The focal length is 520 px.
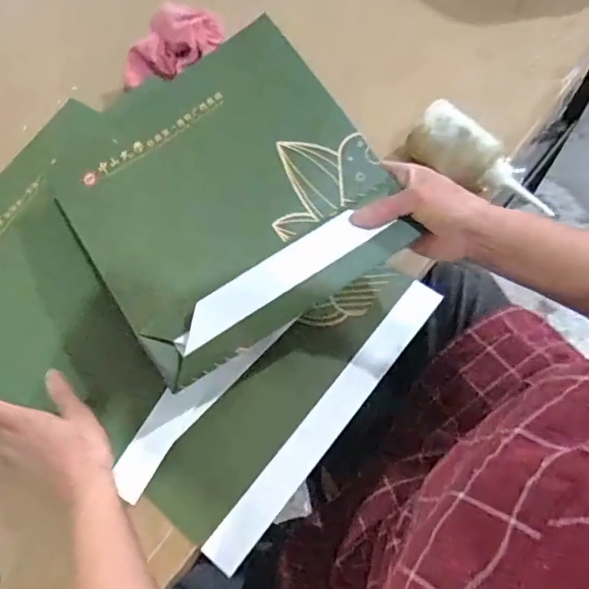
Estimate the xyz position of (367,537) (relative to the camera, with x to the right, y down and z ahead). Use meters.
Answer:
(0.064, 0.222, 0.486)

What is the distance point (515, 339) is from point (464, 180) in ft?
0.584

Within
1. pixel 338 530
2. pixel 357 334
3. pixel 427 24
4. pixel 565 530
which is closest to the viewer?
pixel 565 530

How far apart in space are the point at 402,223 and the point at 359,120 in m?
0.517

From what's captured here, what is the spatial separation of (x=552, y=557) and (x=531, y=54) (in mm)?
751

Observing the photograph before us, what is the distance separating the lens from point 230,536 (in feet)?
1.419

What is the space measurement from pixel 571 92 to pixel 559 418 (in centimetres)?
65.6

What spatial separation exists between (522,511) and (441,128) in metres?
0.461

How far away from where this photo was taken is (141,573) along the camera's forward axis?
1.173 ft

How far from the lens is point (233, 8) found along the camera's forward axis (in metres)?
0.868

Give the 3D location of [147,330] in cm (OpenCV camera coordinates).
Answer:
(-12.0, 2.9, 41.5)

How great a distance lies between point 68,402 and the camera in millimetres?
434

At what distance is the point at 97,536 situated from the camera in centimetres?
35.0

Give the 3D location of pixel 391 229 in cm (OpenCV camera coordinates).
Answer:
(8.2, -5.6, 46.5)

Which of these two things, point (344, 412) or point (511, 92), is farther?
point (511, 92)

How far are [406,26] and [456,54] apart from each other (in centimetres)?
8.2

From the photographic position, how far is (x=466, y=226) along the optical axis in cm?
44.3

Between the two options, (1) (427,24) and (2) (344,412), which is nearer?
(2) (344,412)

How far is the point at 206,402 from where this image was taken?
1.556ft

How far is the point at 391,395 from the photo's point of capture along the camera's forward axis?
58.9cm

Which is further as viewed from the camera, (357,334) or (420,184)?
(357,334)

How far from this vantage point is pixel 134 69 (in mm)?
648

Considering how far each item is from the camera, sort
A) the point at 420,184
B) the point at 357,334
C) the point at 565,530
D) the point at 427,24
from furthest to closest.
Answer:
1. the point at 427,24
2. the point at 357,334
3. the point at 420,184
4. the point at 565,530
